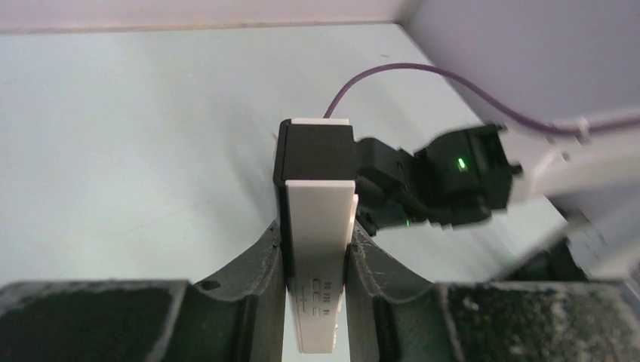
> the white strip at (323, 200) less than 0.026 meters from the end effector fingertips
nope
